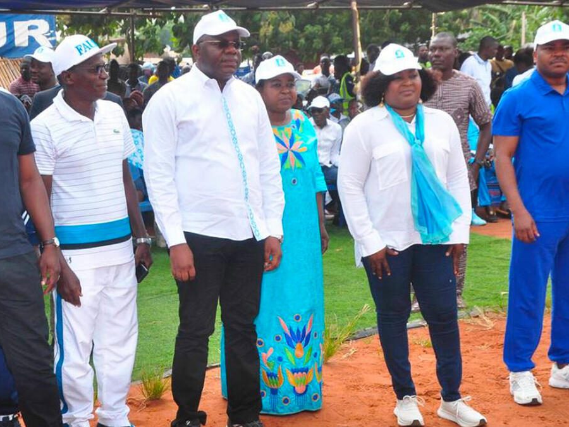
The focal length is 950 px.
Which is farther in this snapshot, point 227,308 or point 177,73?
point 177,73

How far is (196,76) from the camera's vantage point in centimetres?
464

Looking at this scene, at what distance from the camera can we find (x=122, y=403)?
4.79 m

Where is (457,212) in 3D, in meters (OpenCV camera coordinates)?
(0.89, 0.00, 4.92)

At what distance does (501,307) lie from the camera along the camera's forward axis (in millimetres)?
7606

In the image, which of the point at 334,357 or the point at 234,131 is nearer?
the point at 234,131

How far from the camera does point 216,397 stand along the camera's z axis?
562cm

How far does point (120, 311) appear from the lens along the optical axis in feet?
15.5

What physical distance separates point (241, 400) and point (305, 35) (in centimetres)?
2487

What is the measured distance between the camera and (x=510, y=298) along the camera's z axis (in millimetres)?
5495

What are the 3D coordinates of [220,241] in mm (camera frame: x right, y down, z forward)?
(-314, 136, 4618)

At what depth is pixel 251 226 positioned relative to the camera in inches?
184

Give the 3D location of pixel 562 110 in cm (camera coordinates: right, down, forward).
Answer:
(155, -57, 530)

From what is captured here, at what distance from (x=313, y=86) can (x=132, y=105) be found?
650 centimetres

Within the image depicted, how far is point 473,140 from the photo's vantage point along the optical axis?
11.2m

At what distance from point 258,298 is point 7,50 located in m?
11.3

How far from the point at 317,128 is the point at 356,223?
7026mm

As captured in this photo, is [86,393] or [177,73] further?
[177,73]

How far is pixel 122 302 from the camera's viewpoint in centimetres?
472

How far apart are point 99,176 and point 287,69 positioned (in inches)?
48.4

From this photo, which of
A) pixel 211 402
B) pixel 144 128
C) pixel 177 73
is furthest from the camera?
pixel 177 73

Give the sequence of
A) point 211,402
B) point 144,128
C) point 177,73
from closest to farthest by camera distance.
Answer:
point 144,128, point 211,402, point 177,73

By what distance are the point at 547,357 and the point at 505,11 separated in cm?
2742
